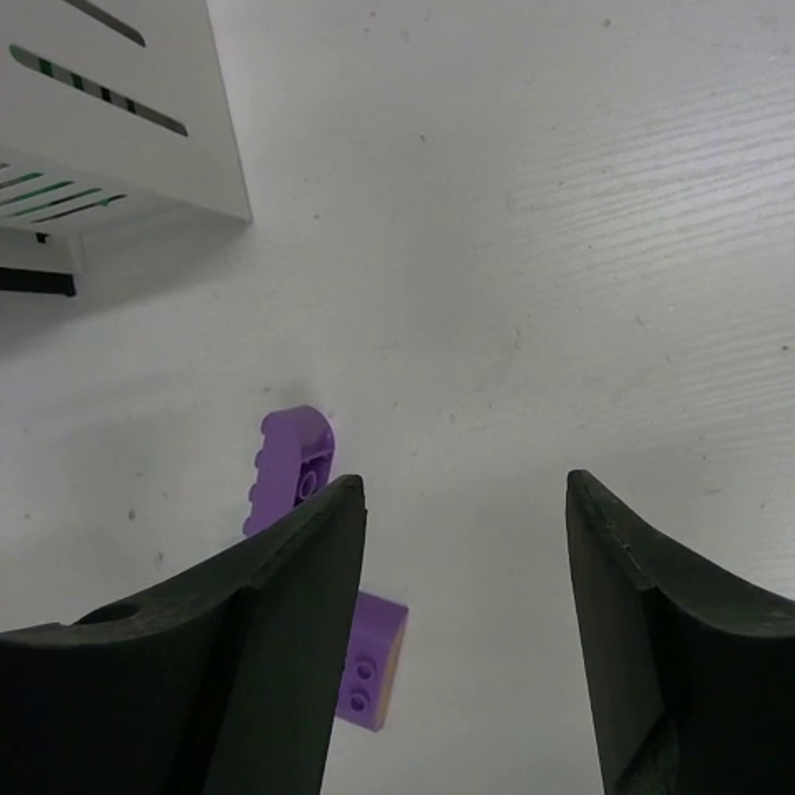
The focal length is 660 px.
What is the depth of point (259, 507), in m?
0.286
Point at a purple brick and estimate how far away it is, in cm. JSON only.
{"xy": [379, 621], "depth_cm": 29.9}
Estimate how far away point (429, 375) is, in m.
0.294
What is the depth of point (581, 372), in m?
0.277
